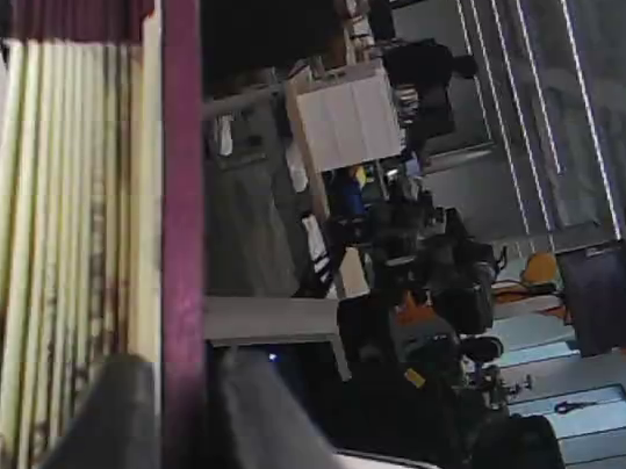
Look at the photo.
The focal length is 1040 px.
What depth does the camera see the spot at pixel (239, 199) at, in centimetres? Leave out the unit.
374.0

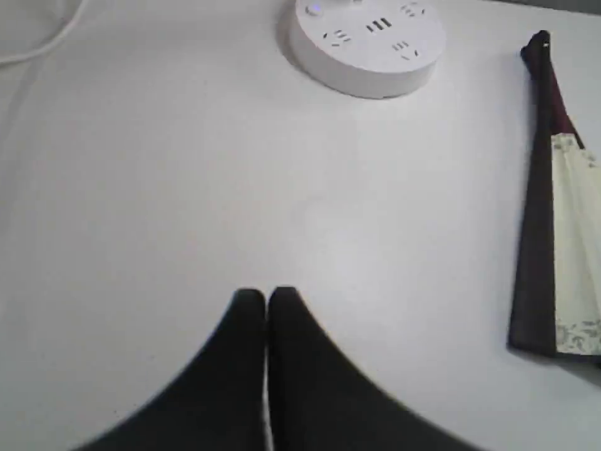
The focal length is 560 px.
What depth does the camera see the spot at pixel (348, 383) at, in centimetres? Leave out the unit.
8.1

